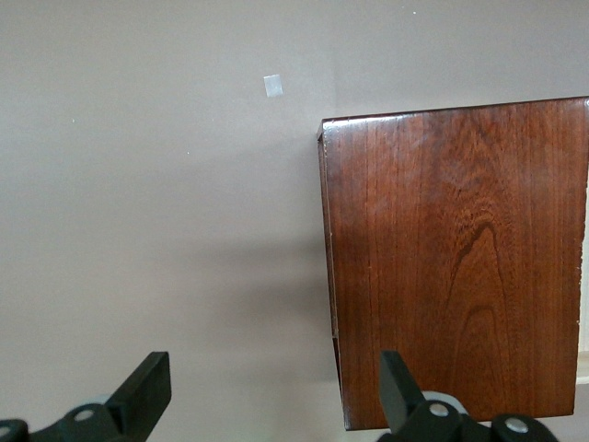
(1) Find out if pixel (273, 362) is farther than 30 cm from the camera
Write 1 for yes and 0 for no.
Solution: 1
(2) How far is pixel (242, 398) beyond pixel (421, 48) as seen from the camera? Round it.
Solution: The depth gap between pixel (421, 48) and the farther pixel (242, 398) is 11 cm.
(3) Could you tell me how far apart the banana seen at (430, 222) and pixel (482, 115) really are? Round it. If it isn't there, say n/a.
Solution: n/a
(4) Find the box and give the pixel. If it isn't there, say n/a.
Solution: (461, 258)
